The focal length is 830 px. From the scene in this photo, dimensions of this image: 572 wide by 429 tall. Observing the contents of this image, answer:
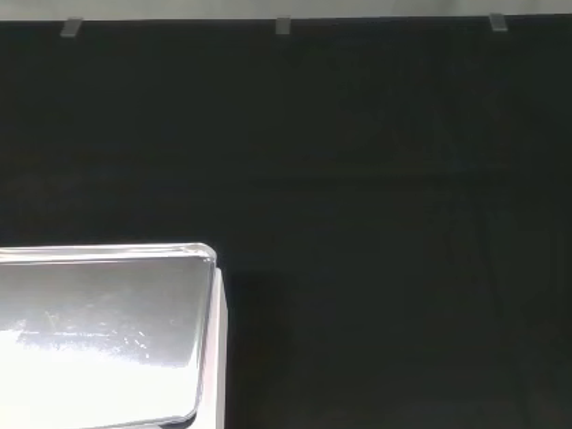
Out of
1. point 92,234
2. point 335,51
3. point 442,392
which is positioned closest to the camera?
point 442,392

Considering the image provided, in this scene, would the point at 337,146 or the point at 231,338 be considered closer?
the point at 231,338

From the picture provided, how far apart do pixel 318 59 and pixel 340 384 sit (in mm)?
478

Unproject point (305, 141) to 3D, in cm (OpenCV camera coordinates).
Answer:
(2.0, -7.6, 85.9)

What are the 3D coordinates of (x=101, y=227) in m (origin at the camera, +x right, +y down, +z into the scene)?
(-0.166, 0.012, 0.767)

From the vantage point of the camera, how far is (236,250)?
2.417 feet

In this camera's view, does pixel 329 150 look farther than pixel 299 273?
Yes

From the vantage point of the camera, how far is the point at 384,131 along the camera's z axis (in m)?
0.87

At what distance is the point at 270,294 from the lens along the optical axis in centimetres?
69.5

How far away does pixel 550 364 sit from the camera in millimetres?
628

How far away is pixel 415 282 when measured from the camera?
69.9 centimetres

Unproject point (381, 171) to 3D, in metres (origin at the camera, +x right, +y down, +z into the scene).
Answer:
(0.094, -0.043, 0.818)

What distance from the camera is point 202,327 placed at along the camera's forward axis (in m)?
0.57

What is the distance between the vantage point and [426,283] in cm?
69.7

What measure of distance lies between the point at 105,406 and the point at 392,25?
0.68 metres

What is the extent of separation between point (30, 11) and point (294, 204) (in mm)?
699

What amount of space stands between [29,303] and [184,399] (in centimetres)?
14.3

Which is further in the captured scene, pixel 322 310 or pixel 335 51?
pixel 335 51

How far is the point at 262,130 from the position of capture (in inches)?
34.50

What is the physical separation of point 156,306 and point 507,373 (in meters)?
0.27

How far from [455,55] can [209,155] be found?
33.6cm

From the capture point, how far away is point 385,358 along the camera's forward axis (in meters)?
0.64

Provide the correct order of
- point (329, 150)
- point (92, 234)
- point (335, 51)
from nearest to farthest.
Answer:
point (92, 234) < point (329, 150) < point (335, 51)
